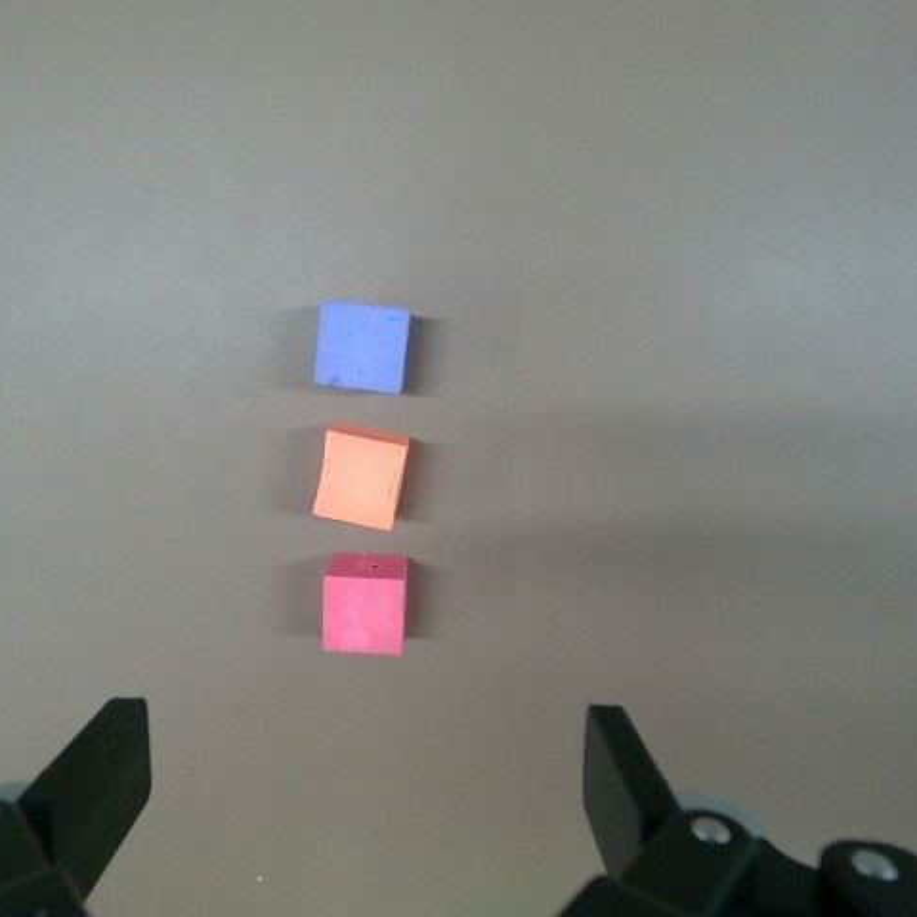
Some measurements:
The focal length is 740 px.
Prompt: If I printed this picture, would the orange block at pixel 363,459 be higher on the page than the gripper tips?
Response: yes

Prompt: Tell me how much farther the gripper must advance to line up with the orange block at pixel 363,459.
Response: approximately 372 mm

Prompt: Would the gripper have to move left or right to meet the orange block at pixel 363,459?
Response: left

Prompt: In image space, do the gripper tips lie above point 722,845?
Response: yes

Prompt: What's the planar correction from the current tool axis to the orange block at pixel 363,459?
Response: left: 27 mm, up: 35 mm

